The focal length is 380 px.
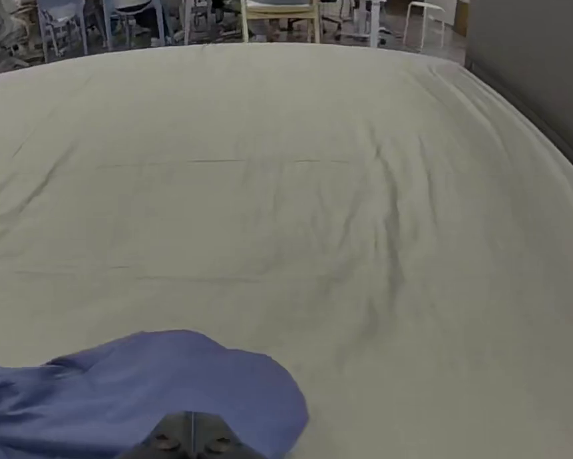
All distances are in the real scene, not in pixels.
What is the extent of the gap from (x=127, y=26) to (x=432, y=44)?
325.0 centimetres

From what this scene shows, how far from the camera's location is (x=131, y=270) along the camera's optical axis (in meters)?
0.35

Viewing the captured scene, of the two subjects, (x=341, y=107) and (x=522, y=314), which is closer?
(x=522, y=314)

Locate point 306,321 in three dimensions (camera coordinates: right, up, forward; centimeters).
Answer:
(1.9, -7.9, 32.5)

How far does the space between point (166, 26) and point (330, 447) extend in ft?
10.77

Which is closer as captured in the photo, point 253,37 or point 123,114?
point 123,114

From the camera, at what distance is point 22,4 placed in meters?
2.86

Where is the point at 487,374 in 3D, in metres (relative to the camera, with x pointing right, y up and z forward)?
(0.182, -0.118, 0.292)

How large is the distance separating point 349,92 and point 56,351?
0.71 m

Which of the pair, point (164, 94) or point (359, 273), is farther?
point (164, 94)

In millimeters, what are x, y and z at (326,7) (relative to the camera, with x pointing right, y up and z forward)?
(587, 2563, 4010)

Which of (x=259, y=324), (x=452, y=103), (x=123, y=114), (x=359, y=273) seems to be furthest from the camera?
(x=452, y=103)

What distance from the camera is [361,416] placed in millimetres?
260

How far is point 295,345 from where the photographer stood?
1.004ft

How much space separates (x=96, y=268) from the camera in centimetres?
35.3

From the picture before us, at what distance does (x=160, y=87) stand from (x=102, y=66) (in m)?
0.35

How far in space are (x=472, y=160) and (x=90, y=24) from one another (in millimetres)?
3597

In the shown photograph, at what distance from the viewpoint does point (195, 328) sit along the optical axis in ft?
1.02

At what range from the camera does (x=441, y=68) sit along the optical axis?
40.07 inches

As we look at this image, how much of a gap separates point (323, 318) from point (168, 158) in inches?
13.34

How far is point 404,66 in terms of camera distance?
3.230 ft

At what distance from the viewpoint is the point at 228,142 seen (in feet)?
1.87

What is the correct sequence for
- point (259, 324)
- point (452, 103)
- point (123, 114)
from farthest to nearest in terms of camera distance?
point (452, 103)
point (123, 114)
point (259, 324)
